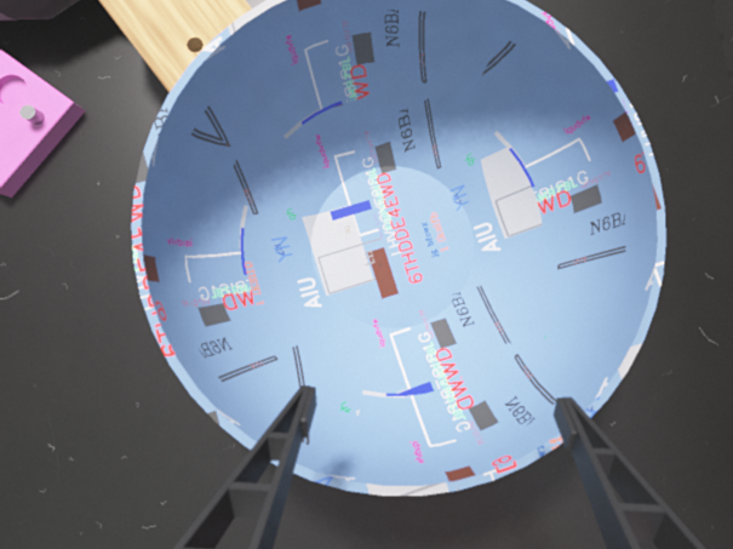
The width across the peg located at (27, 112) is 9 mm.
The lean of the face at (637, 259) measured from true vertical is 4°.
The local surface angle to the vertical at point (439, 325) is 57°.
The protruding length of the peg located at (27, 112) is 8 mm.
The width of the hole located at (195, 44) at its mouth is 8 mm.
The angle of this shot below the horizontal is 86°.
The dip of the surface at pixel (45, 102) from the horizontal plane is 0°.
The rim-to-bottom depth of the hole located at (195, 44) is 9 mm.
